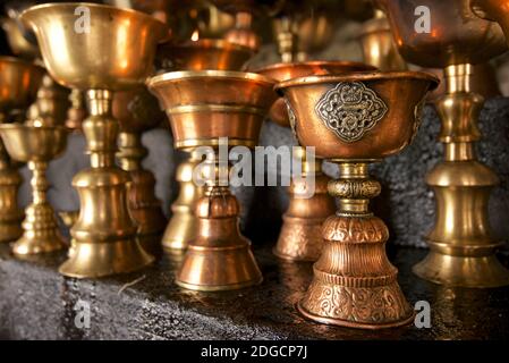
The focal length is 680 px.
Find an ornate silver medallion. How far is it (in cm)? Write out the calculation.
Pixel: (350, 110)
Edge pixels: (315, 110), (387, 109)
Apparent span = √((387 − 315)² + (110 − 109)²) = 72 px
Real span ≈ 4.3 cm
Distance = focal length × real span / apparent span = 680 × 4.3 / 72 = 40.6 cm
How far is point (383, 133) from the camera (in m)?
0.409
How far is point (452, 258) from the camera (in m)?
0.509
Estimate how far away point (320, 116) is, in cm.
41.2
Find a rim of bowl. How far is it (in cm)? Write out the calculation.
Pixel: (358, 78)
Edge pixels: (276, 84), (437, 77)
Apparent span = √((437 − 276)² + (84 − 77)²) = 161 px
Real span ≈ 9.4 cm
Distance = focal length × real span / apparent span = 680 × 9.4 / 161 = 39.7 cm
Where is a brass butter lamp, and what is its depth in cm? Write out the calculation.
Pixel: (353, 228)
Edge pixels: (355, 326), (357, 74)
Apparent span = √((357 − 355)² + (326 − 74)²) = 252 px
Real span ≈ 15.7 cm
Distance = focal length × real span / apparent span = 680 × 15.7 / 252 = 42.4 cm
